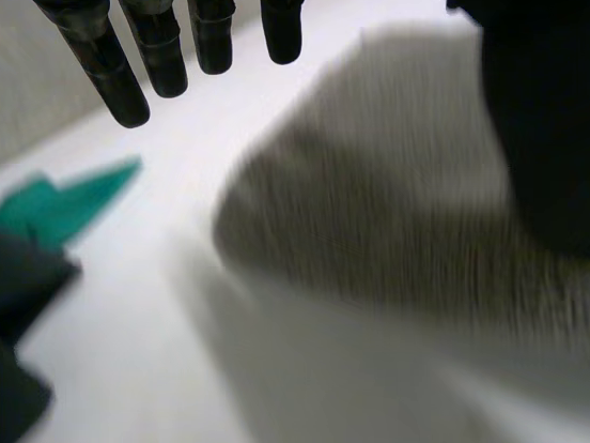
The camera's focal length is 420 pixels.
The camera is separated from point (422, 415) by 14.6 cm.
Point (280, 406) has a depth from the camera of 16.1 cm.
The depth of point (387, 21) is 44.0 cm.
